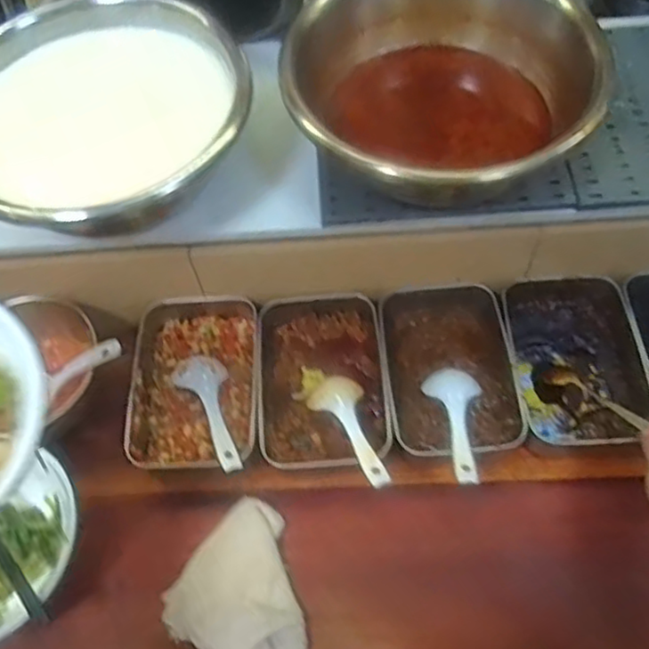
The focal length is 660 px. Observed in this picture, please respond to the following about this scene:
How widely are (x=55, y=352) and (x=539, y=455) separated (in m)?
0.63

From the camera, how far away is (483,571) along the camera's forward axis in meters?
0.73

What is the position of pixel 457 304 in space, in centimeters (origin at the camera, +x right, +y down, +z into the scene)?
(17.3, -2.6, 86.5)

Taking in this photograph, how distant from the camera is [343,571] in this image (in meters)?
0.74

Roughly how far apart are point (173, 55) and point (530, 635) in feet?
2.48

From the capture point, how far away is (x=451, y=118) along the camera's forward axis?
0.76 metres

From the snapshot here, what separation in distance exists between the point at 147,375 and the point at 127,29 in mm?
412

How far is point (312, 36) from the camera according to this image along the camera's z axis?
68.4 cm

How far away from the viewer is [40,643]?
0.71 meters

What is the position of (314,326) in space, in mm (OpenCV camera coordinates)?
(-12, 2, 865)

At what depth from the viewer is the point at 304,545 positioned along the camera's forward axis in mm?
759

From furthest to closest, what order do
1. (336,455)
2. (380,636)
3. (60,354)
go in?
(60,354) → (336,455) → (380,636)

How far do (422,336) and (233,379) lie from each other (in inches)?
9.84

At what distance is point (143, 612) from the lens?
732mm

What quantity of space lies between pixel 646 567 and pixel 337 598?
0.33m

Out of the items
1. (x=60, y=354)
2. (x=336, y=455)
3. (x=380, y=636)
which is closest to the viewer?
(x=380, y=636)

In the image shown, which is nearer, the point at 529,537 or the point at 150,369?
the point at 529,537

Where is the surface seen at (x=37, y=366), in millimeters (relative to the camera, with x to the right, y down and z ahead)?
(-215, 31, 499)

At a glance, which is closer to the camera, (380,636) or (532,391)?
(380,636)

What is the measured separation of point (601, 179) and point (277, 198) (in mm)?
367

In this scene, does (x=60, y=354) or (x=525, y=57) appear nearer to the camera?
(x=525, y=57)

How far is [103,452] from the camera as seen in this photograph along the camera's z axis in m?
0.81

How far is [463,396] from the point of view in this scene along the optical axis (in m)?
0.79
